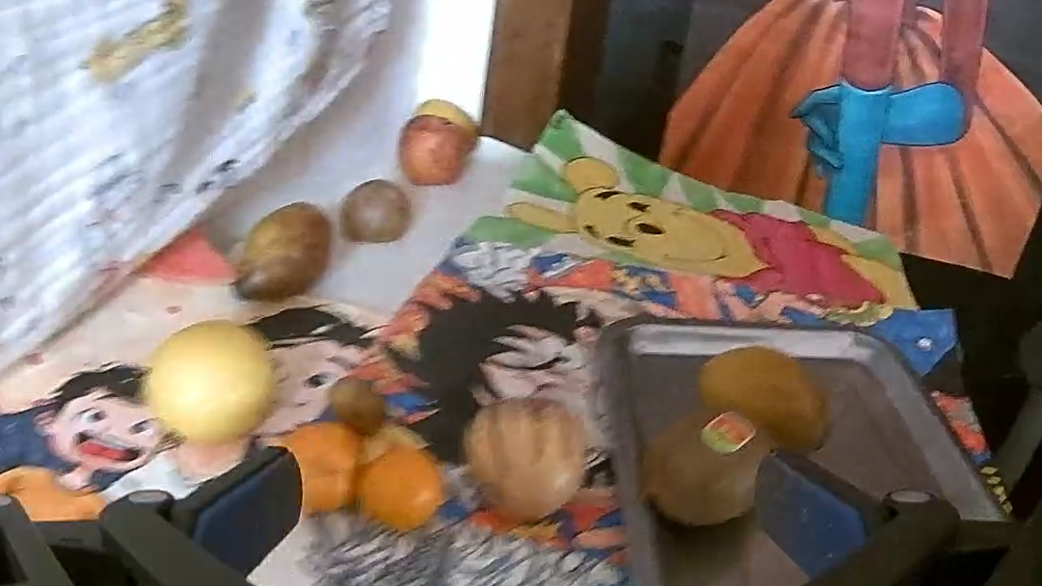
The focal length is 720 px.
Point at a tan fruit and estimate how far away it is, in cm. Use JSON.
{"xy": [761, 391], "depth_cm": 32.8}
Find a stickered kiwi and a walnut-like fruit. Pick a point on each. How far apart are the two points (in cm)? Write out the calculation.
Stickered kiwi: pixel (699, 468), depth ≈ 28.2 cm
Walnut-like fruit: pixel (524, 457), depth ≈ 27.3 cm
Gap in the image plane ≈ 7.2 cm
Depth gap = 28.2 − 27.3 = 0.9 cm
Distance = √(gap in the image plane² + depth gap²) = √(7.2² + 0.9²) = 7.3 cm
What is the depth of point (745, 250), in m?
0.60
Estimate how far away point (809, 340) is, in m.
0.44
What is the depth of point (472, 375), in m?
0.38
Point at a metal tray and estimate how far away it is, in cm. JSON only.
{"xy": [890, 371], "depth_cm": 41.1}
